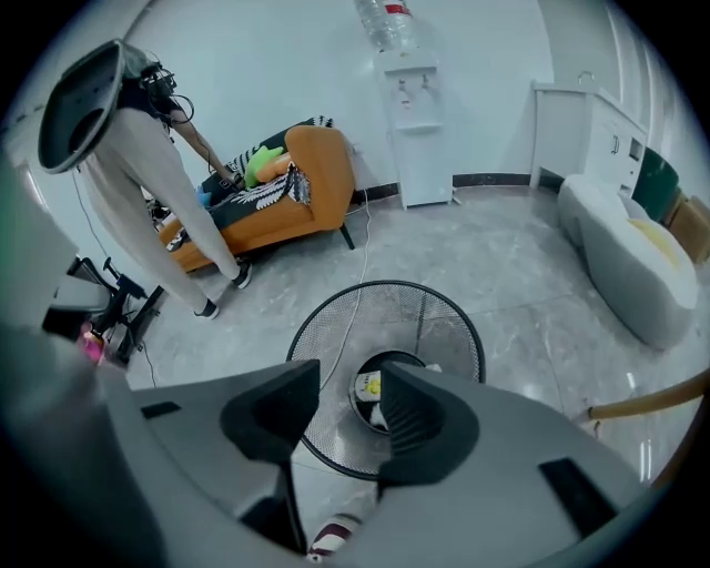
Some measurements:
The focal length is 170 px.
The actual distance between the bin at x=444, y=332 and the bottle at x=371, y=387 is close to 25.5 cm.
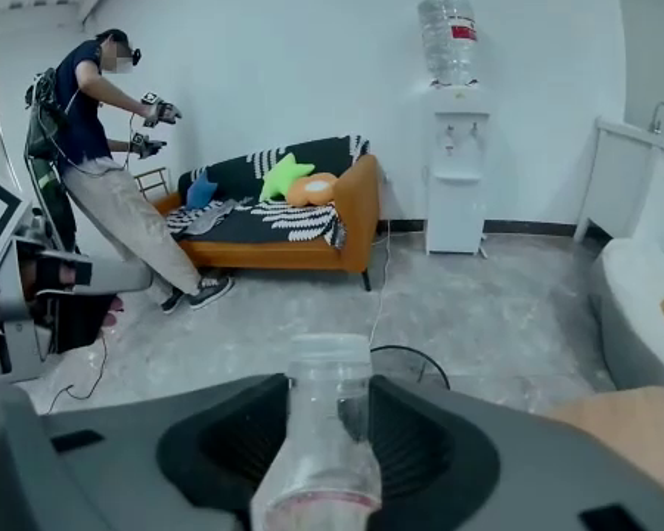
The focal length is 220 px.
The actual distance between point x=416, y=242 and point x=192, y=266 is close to 131.8 cm.
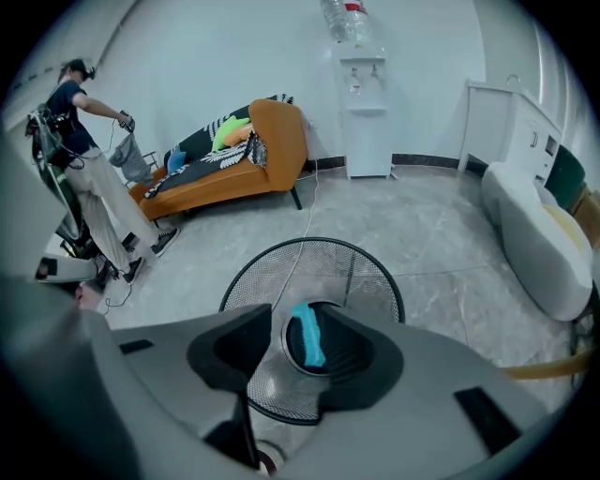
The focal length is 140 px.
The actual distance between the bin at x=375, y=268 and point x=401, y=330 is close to 12.6 cm.
